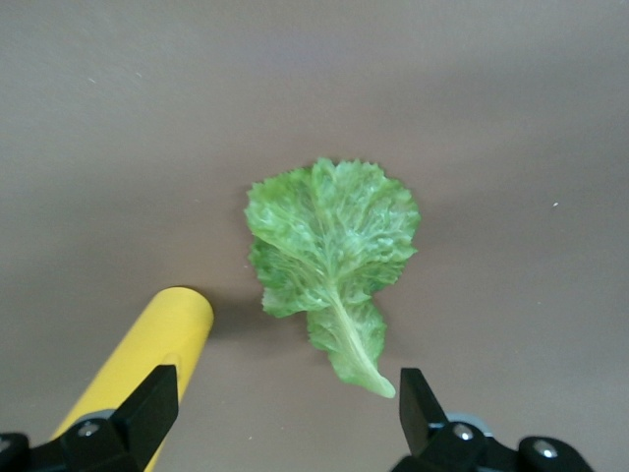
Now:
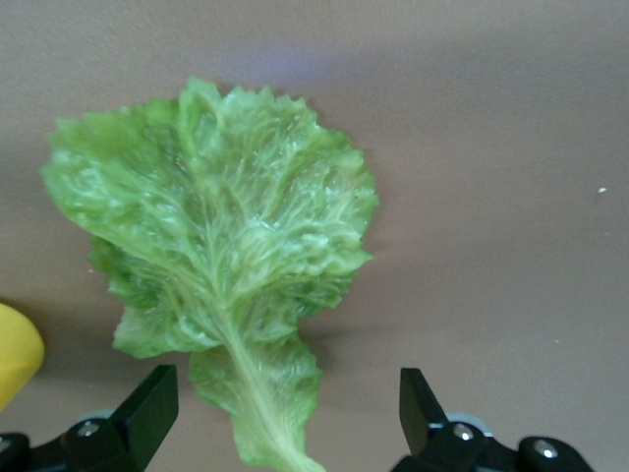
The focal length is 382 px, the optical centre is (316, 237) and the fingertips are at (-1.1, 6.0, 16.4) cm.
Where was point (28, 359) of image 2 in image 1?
[207, 324]
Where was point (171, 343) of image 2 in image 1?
[300, 306]
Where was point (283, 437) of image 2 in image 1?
[369, 361]
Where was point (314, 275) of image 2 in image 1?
[384, 262]
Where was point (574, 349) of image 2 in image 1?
[551, 308]
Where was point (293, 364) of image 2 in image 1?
[369, 320]
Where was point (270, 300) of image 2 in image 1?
[354, 280]
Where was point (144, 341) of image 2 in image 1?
[282, 306]
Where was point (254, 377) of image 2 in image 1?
[350, 325]
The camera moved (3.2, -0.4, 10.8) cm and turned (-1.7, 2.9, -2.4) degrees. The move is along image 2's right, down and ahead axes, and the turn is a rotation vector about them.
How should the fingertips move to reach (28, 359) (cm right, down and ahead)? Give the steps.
Same point in image 1: (207, 324)
Lens distortion: small
With the camera's turn undone = (207, 324) rotated by (1.7, -2.9, 2.4) degrees = (183, 308)
Shift in x = 183 - 28 = 155 px
Pixels from centre = 183 - 316 = -133 px
Depth = (focal length * move right - pixels from centre * move ahead) / shift = (382 * 3.2 - (-133) * 10.8) / 155 = (1222.4 - (-1436.4)) / 155 = 2658.8 / 155 = 17.2 cm
Right of the camera ≈ -13.1 cm
Down from the camera ≈ 5.6 cm
Offset = (right, down, depth) - fingertips = (-13.1, 5.6, 17.2) - (-1.1, 6.0, 16.4) = (-12.0, -0.4, 0.8) cm
Would the fingertips close on that exact spot? no
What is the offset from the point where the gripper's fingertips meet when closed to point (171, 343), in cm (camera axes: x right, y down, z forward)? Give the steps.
Same point in image 1: (300, 306)
Lens distortion: small
With the camera's turn undone = (300, 306) rotated by (1.7, -2.9, 2.4) degrees = (278, 293)
Shift in x = 278 - 171 = 107 px
Pixels from centre = 278 - 316 = -38 px
Depth = (focal length * move right - pixels from centre * move ahead) / shift = (382 * 3.2 - (-38) * 10.8) / 107 = (1222.4 - (-410.4)) / 107 = 1632.8 / 107 = 15.3 cm
Right of the camera = (x - centre x) * depth / focal length = (171 - 316) * 15.3 / 382 = -5.8 cm
Down from the camera = (y - centre y) * depth / focal length = (343 - 237) * 15.3 / 382 = 4.2 cm
Offset = (right, down, depth) - fingertips = (-5.8, 4.2, 15.3) - (-1.1, 6.0, 16.4) = (-4.7, -1.8, -1.1) cm
Would the fingertips close on that exact spot? no
